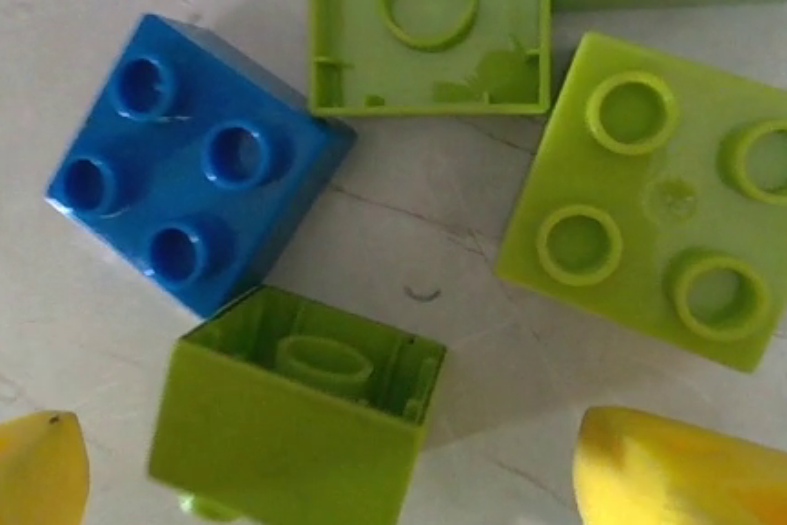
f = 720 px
State which side of the image the green brick at pixel (x=680, y=192) should be moved toward to align with the gripper.
Left

Is the blue brick at pixel (x=199, y=161) within the 30mm mark from the gripper's fingertips when measured in a straight line?
No

